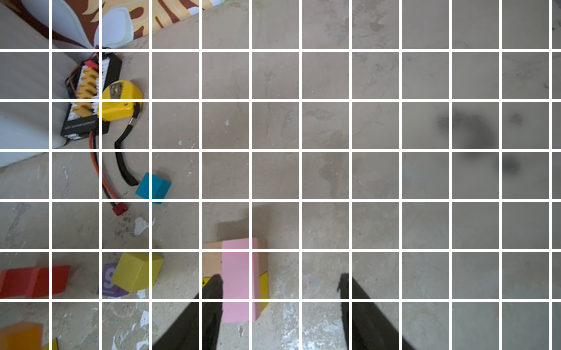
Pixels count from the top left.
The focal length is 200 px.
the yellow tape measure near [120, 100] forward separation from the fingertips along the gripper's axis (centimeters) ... 24.7
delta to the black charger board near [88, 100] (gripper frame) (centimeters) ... 30.2 left / 4.5 up / 27.2 forward
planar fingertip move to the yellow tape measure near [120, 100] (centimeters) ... 23.2 left / 4.8 up
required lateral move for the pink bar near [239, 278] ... left
